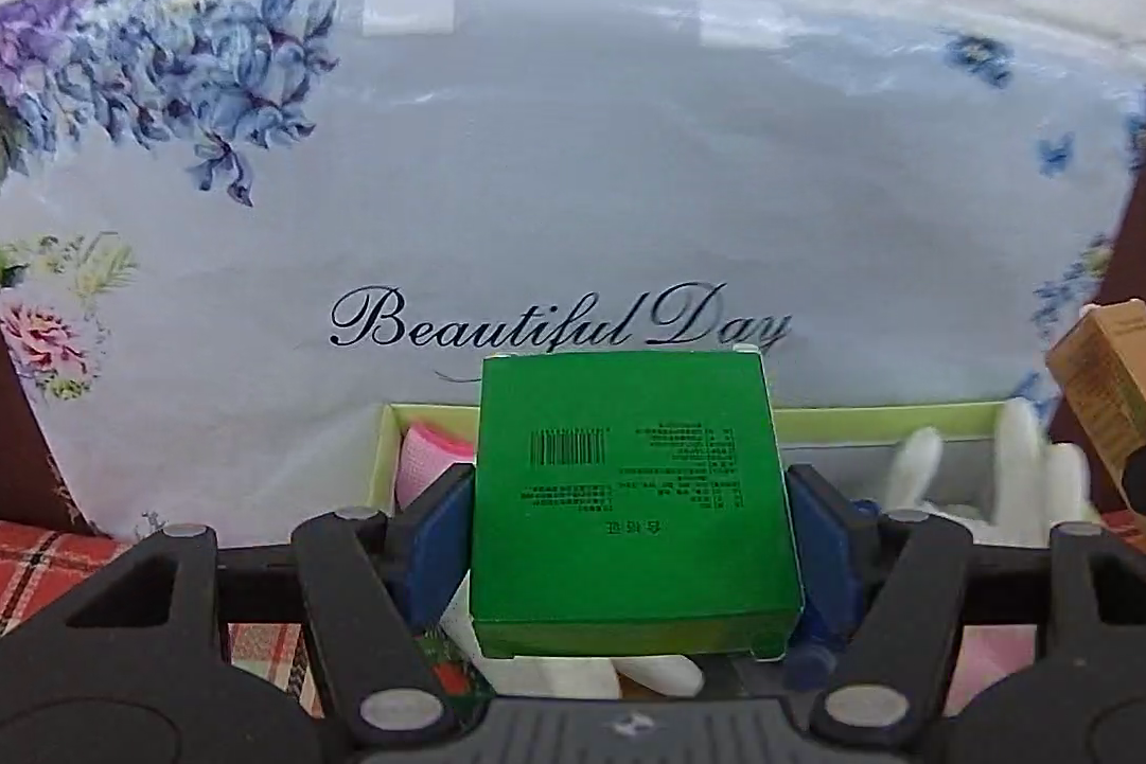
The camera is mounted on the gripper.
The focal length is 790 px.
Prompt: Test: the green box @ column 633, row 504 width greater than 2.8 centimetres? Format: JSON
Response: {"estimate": true}

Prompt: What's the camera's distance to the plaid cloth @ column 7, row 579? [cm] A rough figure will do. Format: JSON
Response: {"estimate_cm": 28}

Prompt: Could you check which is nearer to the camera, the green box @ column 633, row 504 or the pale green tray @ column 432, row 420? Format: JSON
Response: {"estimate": "green box"}

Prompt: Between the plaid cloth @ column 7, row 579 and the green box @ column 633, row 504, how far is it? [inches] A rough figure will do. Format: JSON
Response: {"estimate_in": 14}

